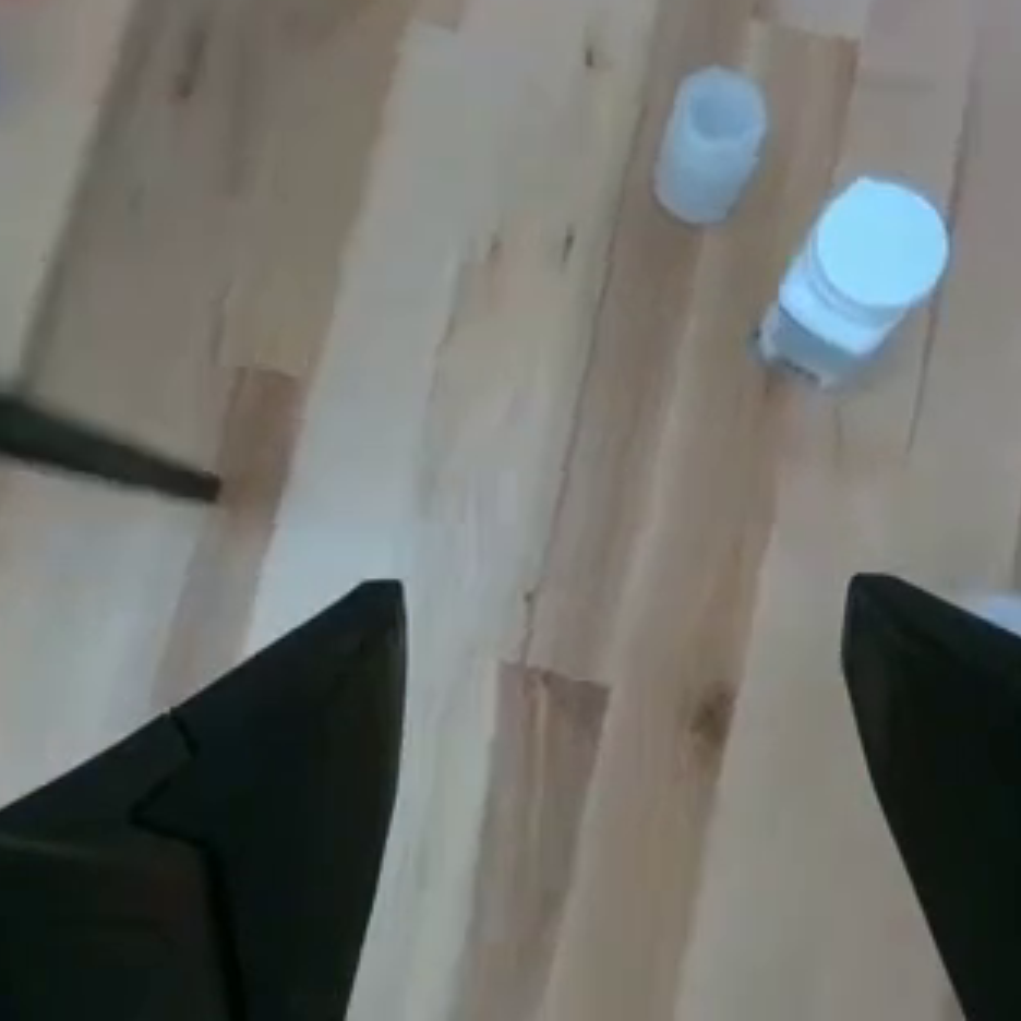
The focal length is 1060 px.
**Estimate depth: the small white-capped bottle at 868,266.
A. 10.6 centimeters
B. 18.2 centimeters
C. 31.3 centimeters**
C

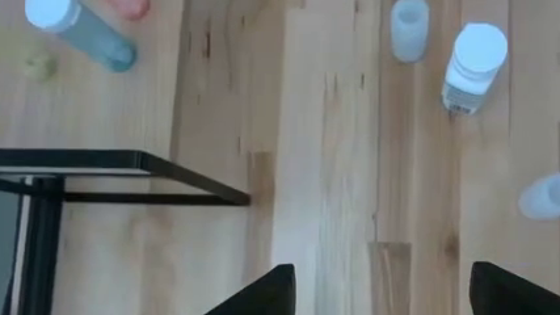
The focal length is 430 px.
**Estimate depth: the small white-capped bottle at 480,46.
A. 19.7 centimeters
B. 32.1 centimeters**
B

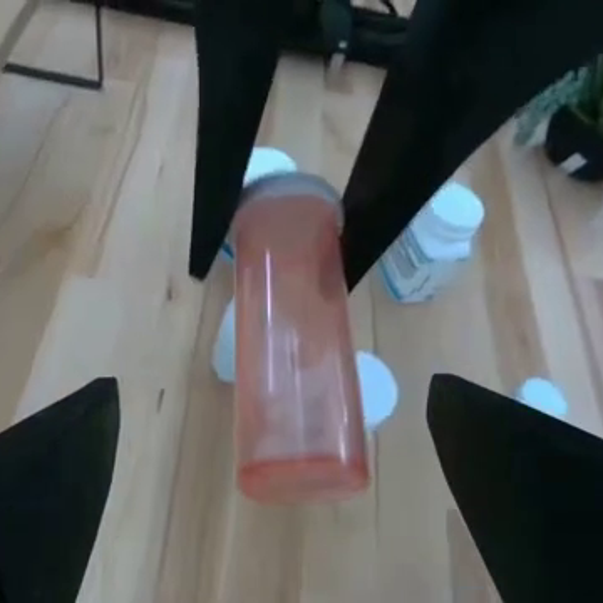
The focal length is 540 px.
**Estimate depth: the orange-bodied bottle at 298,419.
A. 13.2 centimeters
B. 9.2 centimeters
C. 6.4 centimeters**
B

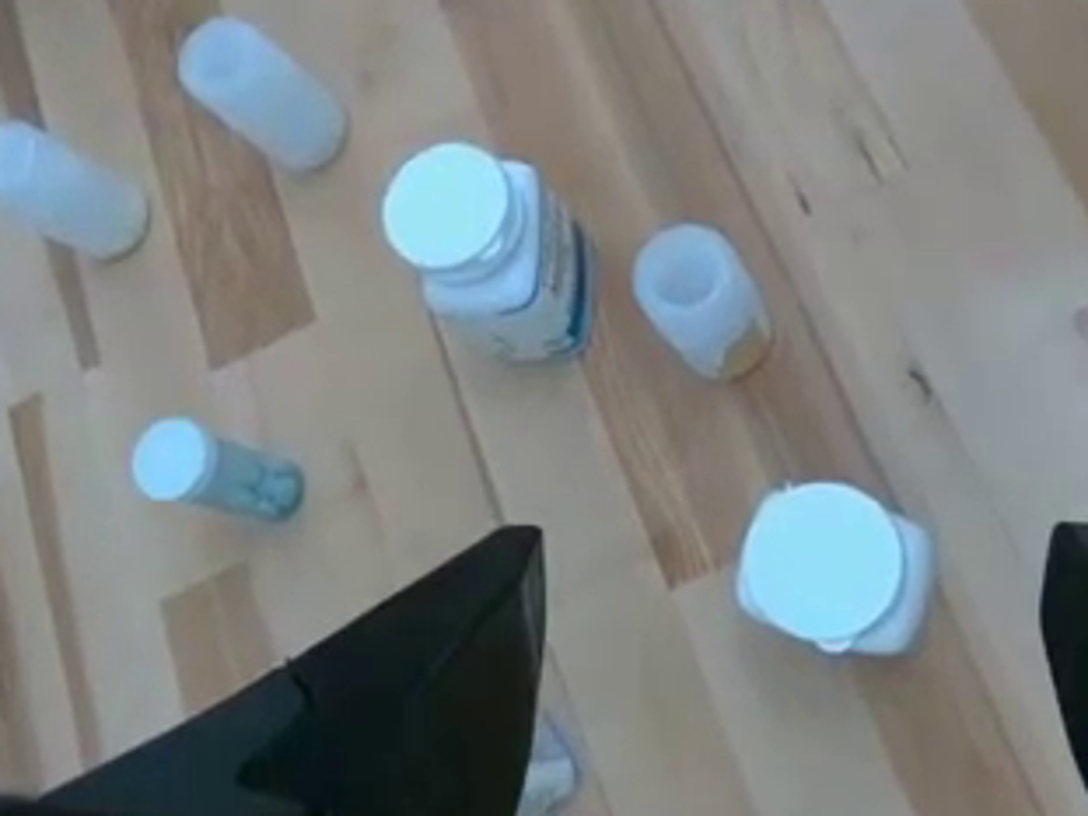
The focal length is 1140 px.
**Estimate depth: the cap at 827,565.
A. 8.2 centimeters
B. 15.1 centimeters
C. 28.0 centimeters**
C

